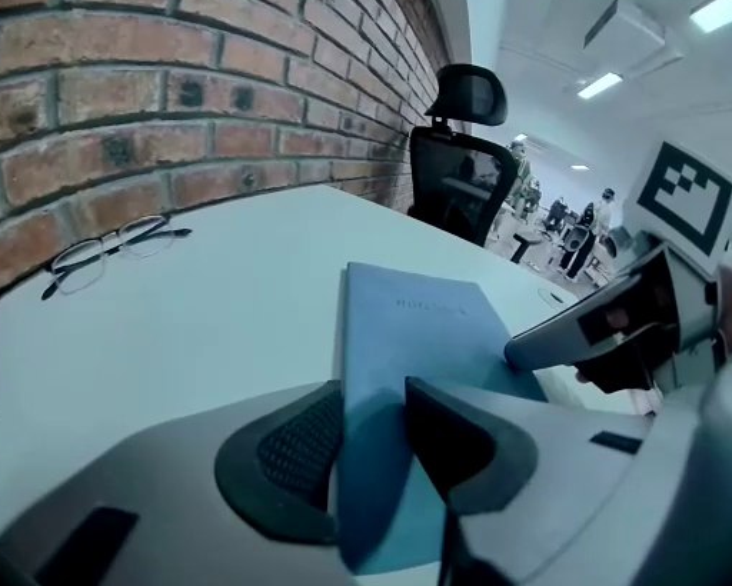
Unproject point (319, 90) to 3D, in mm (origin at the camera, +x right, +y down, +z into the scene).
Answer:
(-90, -376, 303)

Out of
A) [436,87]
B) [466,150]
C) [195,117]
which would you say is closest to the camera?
[195,117]

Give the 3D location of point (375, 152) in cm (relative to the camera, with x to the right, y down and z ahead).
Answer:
(2.8, -45.3, 61.3)

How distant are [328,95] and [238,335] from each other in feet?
1.51

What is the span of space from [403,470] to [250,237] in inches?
9.49

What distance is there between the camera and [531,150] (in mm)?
3137

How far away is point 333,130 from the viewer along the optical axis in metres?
0.40

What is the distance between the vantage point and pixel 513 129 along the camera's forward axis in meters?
3.05

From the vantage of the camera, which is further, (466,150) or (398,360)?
(466,150)

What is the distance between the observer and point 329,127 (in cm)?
38.5

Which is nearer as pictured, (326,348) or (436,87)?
(326,348)

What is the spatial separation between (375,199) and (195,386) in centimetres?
82.8

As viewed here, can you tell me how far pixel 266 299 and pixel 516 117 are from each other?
204.65 inches

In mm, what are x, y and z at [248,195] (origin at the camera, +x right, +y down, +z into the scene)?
(-193, -156, 305)

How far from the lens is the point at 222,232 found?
208 millimetres

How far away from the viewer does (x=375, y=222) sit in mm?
336

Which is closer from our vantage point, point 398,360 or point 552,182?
point 398,360

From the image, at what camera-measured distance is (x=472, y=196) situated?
0.65 meters

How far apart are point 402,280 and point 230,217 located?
0.22 meters

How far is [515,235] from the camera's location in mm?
797

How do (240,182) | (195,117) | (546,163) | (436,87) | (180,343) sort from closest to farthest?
(180,343) → (195,117) → (240,182) → (436,87) → (546,163)

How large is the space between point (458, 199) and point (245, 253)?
74.8cm

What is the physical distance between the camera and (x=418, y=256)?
10.79 inches
